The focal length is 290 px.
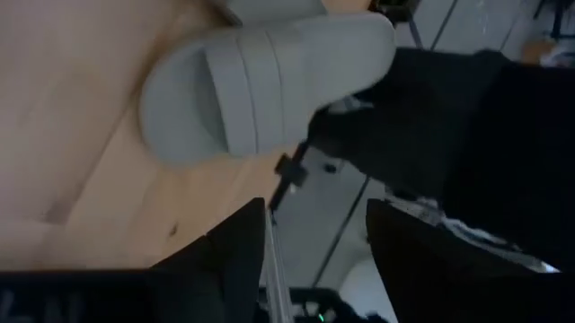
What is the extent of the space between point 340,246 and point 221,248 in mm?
2371

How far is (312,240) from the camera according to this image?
2008mm

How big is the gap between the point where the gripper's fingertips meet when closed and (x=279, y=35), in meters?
0.162

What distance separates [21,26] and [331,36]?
21.9 cm

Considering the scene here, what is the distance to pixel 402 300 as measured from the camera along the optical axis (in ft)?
0.262

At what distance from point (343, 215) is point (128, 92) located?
6.869ft

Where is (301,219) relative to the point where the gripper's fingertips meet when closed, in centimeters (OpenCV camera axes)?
(6.4, 33.1, 173.7)

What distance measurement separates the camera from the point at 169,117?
23.8 centimetres

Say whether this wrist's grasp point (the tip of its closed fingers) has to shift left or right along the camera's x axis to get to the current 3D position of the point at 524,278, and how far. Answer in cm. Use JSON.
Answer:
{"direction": "right", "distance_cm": 2.5}

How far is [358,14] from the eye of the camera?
27.2 centimetres

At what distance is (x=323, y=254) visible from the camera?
218.2 centimetres

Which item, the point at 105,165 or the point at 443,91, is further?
the point at 443,91

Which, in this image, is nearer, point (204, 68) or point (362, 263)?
point (204, 68)

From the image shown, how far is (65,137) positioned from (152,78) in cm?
7.3

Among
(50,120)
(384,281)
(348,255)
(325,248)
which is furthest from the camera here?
(348,255)

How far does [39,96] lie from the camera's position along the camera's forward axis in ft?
0.612

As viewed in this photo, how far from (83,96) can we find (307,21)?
0.608ft

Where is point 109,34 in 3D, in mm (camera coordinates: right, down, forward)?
(-126, -91, 201)

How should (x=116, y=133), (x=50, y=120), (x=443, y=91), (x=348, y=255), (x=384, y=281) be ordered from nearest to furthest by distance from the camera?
1. (x=384, y=281)
2. (x=50, y=120)
3. (x=116, y=133)
4. (x=443, y=91)
5. (x=348, y=255)

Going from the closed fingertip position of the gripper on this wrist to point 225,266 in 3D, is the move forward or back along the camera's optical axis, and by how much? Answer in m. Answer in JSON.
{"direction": "back", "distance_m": 0.049}

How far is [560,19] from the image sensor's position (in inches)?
155.02

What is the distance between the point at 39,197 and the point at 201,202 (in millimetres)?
131

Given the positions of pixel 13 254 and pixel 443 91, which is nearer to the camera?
pixel 13 254

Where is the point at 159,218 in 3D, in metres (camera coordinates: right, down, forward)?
(-0.123, 0.051, 0.273)

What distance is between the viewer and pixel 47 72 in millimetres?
185

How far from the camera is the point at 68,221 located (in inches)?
8.70

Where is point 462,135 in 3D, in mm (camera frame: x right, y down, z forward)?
(346, -57, 578)
